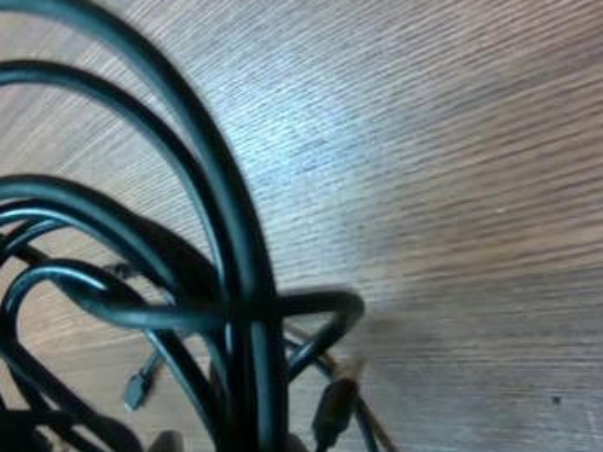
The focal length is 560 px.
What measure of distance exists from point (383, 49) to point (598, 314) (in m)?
0.101

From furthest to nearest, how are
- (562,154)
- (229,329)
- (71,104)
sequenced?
(71,104) → (562,154) → (229,329)

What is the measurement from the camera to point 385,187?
0.643ft

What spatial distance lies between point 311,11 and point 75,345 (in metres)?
0.261

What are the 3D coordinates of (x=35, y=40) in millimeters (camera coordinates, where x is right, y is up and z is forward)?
(-151, 106, 307)

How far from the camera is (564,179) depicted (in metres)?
0.164

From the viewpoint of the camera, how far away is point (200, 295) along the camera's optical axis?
3.62 inches

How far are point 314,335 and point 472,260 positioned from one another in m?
0.069

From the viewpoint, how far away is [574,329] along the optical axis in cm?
17.0

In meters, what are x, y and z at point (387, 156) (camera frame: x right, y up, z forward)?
(0.028, 0.023, 0.193)

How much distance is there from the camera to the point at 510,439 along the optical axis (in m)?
0.187

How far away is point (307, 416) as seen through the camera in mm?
238

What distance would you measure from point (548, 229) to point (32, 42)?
28.4 cm

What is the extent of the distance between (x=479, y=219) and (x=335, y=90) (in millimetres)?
65

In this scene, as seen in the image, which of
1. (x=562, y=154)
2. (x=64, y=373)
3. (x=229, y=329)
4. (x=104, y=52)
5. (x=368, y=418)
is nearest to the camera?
(x=229, y=329)

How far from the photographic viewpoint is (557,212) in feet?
0.546

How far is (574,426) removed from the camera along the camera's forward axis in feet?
0.573

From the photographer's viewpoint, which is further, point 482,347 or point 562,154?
point 482,347

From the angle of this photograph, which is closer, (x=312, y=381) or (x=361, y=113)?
(x=361, y=113)

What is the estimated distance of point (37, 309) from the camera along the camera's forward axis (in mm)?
373

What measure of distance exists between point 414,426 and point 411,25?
5.41 inches

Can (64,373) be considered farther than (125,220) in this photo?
Yes

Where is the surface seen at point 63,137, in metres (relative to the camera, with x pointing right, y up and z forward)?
(-0.136, 0.051, 0.308)
